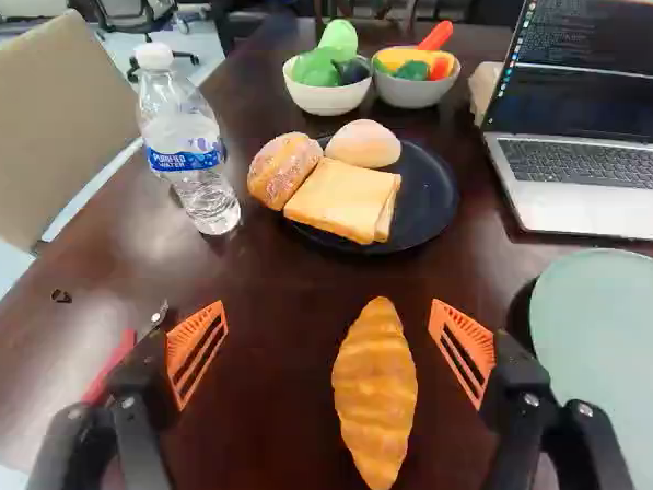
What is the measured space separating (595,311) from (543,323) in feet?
0.222

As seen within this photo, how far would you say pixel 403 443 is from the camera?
0.176 m

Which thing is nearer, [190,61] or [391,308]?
[391,308]

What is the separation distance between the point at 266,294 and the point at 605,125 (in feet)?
1.961

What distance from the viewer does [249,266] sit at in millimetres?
298

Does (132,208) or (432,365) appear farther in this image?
(132,208)

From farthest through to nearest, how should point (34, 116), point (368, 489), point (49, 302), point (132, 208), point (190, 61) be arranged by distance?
point (190, 61) → point (34, 116) → point (132, 208) → point (49, 302) → point (368, 489)

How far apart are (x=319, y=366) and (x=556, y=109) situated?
1.731ft

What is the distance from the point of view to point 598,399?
0.206 meters

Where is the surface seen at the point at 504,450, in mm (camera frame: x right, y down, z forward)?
(61, 70, 84)

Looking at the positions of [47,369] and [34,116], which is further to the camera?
[34,116]

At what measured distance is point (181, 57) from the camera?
2.584 meters

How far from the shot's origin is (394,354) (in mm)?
200

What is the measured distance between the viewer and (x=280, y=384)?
0.224 metres

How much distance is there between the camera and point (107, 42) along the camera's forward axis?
2.789 meters

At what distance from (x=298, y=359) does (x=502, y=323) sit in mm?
206

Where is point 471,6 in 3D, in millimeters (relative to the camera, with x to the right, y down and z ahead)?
(1347, -2215, 2404)

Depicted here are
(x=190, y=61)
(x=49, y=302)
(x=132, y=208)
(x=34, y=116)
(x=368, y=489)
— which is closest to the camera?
(x=368, y=489)

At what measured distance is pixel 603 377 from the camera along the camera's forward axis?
0.217 meters

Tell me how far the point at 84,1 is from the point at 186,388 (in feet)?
15.772

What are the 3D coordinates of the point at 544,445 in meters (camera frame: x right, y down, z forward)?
(0.090, 0.083, 0.100)

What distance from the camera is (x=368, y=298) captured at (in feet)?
0.897

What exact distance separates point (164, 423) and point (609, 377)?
0.344m
